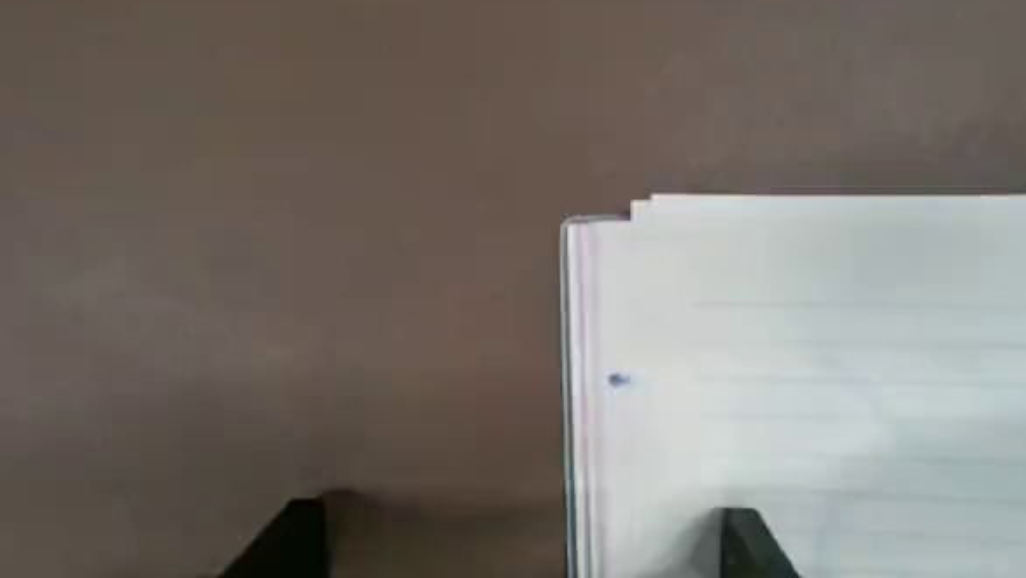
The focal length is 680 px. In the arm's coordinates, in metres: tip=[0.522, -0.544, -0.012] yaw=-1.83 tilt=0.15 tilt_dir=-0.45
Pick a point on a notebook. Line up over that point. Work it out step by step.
Notebook: at (885, 372)
Spot straight below the gripper: (527, 513)
Error right in the image: about 0.076 m
Error up in the image: about 0.035 m
Image right, in the arm's axes = (cos(yaw), sin(yaw)) = (cos(-1.83), sin(-1.83)) = (-0.256, -0.967)
Image up, in the arm's axes = (-sin(yaw), cos(yaw)) = (0.967, -0.256)
Move = error right * image right + error up * image up = 0.076 * (-0.256, -0.967) + 0.035 * (0.967, -0.256) = (0.014, -0.082) m
Goal = tip + move = (0.522, -0.544) + (0.014, -0.082) = (0.536, -0.626) m
Length of the move = sqrt(0.014^2 + (-0.082)^2) = 0.083 m
Lined up before the move (within 0.02 m)? 0.083 >= 0.02, so no
